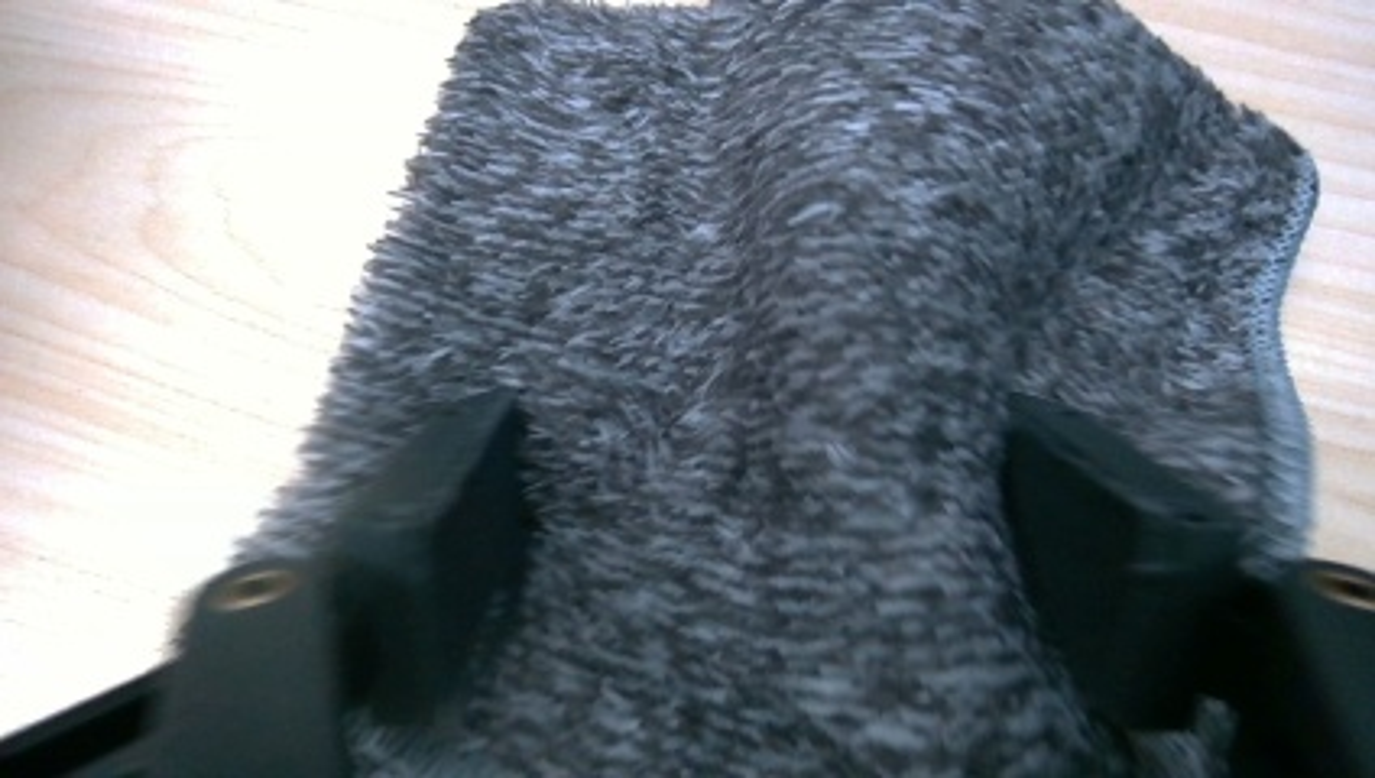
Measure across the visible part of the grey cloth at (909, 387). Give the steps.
Physical span ≈ 13.4 cm
Endpoints: (329, 387), (1292, 387)
Span in the image = 1292 - 329 = 963 px
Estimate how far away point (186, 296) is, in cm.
12.4
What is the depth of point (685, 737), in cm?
7.9
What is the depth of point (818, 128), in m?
0.087
